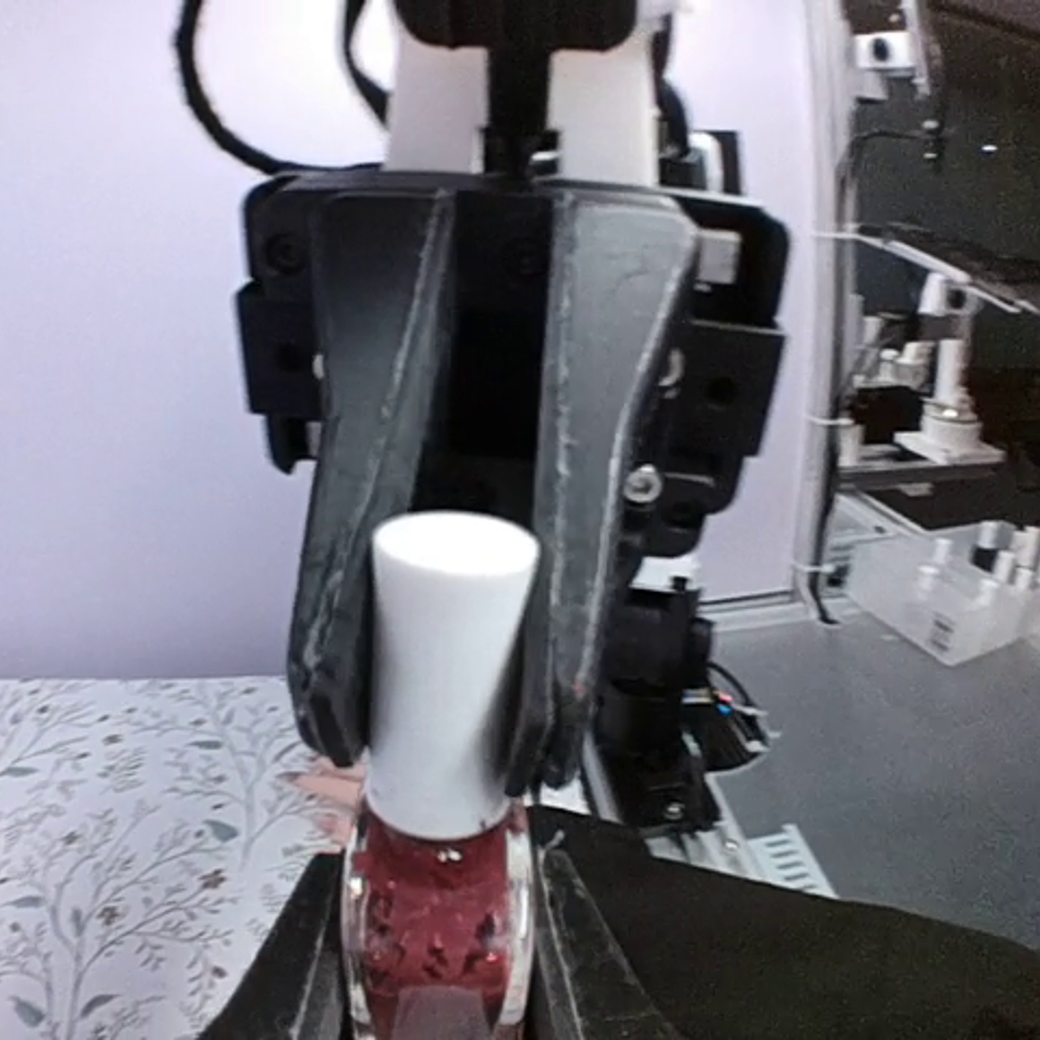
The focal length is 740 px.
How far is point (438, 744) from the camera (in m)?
0.068
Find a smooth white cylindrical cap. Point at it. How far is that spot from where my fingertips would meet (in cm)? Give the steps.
Where the fingertips would meet: at (436, 884), depth ≈ 9.4 cm
Smooth white cylindrical cap: at (453, 573), depth ≈ 6.4 cm
Ahead = object depth − fingertip depth = 6.4 − 9.4 = -3.0 cm
Right of the fingertips ≈ 0.1 cm
Down from the fingertips ≈ -4.6 cm
Total distance = √(ahead² + right² + down²) = √((-3.0)² + 0.1² + (-4.6)²) = 5.5 cm
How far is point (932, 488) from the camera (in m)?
1.057
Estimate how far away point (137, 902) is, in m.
0.412
